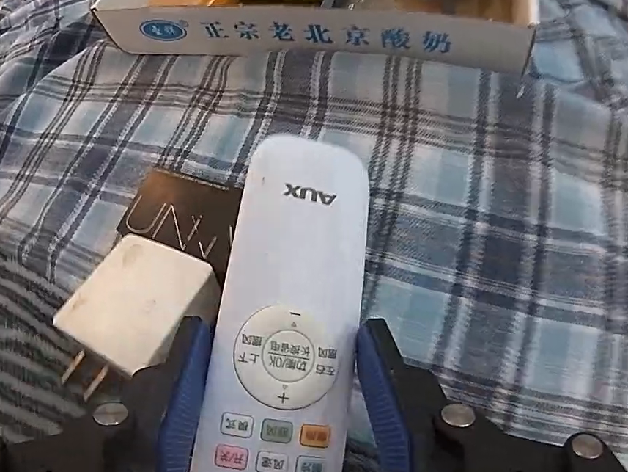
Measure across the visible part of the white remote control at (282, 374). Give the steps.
Real size ≈ 3.8 cm
Edges: (209, 363), (351, 385)
Size in pixels = √((351 - 209)² + (385 - 363)²) = 144 px
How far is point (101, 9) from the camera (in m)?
0.232
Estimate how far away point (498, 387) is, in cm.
12.9
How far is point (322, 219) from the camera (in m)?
0.141
